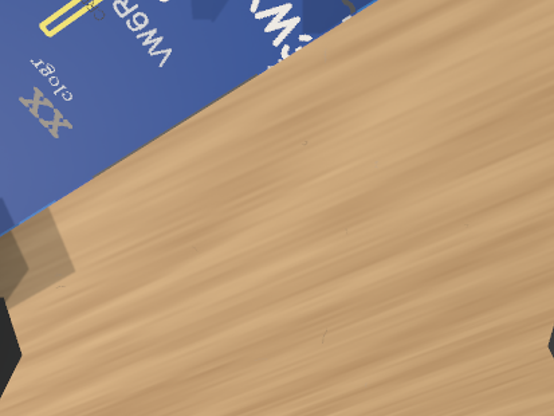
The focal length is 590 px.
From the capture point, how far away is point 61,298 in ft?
0.750

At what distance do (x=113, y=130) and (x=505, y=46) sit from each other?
0.123 metres

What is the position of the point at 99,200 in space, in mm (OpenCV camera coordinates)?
(-61, -3, 206)

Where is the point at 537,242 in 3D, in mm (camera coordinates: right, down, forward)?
(98, 13, 219)

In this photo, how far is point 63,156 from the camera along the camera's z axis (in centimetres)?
18.6

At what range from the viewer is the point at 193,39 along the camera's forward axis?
0.547ft

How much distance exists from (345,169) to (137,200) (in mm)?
72

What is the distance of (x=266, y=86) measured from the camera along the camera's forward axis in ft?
0.605

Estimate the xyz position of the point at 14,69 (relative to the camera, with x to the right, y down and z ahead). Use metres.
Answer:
(-0.075, -0.040, 0.170)

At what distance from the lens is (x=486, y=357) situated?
251 millimetres

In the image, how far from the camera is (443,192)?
20.7cm

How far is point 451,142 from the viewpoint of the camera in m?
0.196

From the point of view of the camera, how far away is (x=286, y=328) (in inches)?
9.42

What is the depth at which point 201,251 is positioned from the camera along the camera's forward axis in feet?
0.716

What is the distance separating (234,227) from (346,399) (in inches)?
4.05
